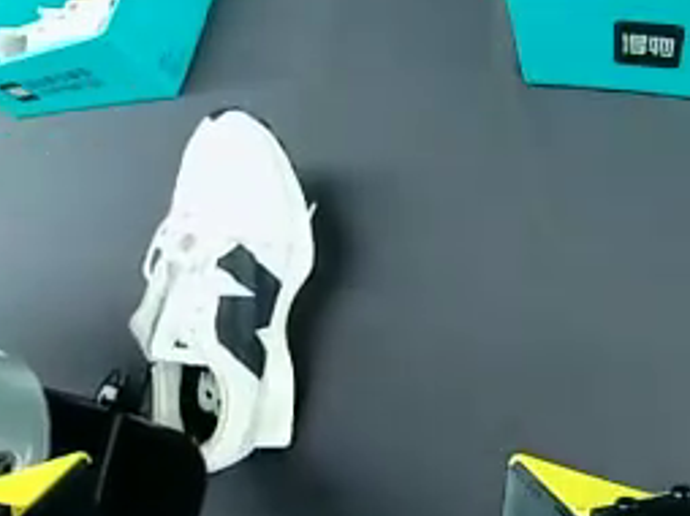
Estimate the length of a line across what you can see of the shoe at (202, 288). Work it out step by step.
True size ≈ 11.6 cm
Opposite edges: (147, 281), (295, 300)
Apparent size = √((295 - 147)² + (300 - 281)²) = 149 px
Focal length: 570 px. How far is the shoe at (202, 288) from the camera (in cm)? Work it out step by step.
Depth = focal length × true size / apparent size = 570 × 11.6 / 149 = 44.4 cm
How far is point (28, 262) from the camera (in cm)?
70.8
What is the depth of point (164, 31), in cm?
61.9
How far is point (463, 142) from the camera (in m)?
0.48
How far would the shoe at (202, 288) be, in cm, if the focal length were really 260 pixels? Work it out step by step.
Depth = focal length × true size / apparent size = 260 × 11.6 / 149 = 20.2 cm
